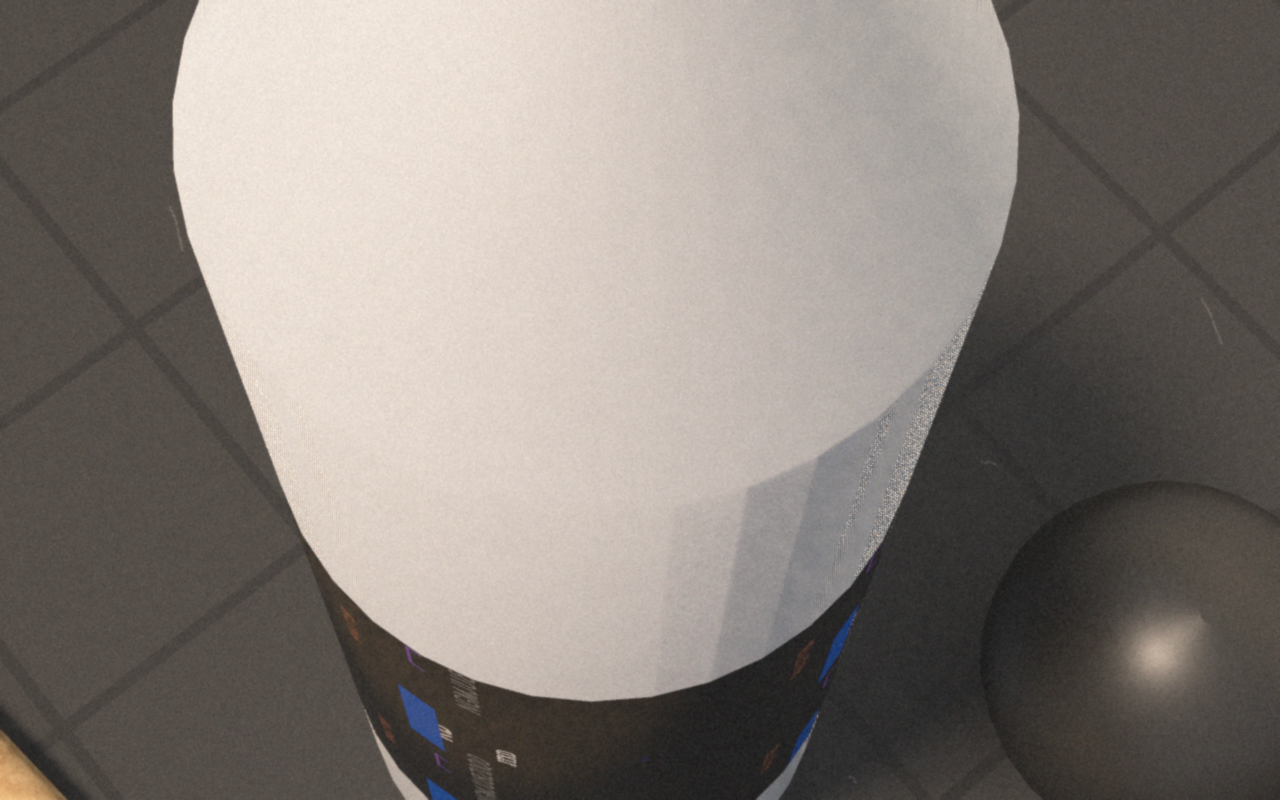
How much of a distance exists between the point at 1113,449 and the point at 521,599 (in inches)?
9.69

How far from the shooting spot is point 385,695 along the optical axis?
0.353 metres

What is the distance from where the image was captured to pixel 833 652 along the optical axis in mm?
352

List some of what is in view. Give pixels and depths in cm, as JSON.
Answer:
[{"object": "ball", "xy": [1141, 649], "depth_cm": 40.1}]

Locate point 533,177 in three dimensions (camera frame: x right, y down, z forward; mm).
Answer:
(-9, -19, 205)

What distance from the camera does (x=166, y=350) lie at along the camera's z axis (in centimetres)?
48.6

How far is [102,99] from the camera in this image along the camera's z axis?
50.6 centimetres

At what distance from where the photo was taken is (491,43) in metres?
0.198

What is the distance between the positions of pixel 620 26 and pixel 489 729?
155 millimetres

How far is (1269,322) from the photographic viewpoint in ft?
1.618

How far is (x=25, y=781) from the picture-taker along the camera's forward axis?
0.433m

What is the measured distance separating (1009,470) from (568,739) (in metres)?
0.180

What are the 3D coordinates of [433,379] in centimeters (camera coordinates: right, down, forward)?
(-1.9, -0.2, 22.3)

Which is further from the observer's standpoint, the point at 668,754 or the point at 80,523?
the point at 80,523

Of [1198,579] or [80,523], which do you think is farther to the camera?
[80,523]

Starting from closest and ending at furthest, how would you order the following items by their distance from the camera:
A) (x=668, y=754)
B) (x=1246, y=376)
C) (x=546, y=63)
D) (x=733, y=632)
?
(x=546, y=63) → (x=733, y=632) → (x=668, y=754) → (x=1246, y=376)

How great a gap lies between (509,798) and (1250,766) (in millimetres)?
128

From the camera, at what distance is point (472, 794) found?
380 mm
